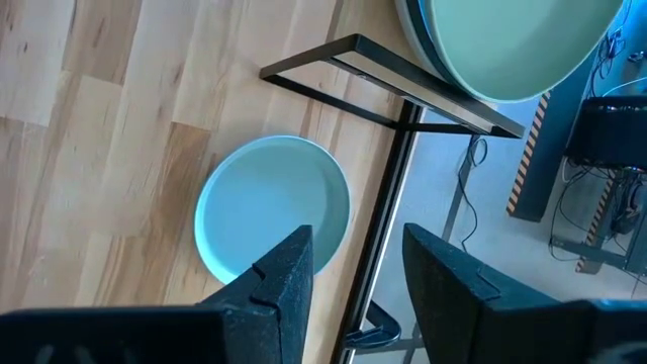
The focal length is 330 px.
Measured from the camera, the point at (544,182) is 2.381 m away.
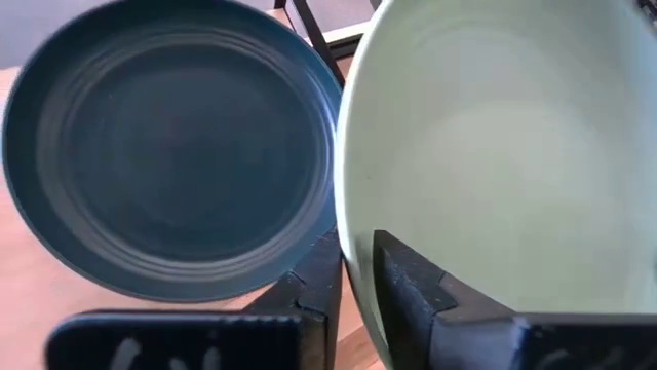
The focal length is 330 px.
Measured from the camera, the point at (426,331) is 0.064 m away.
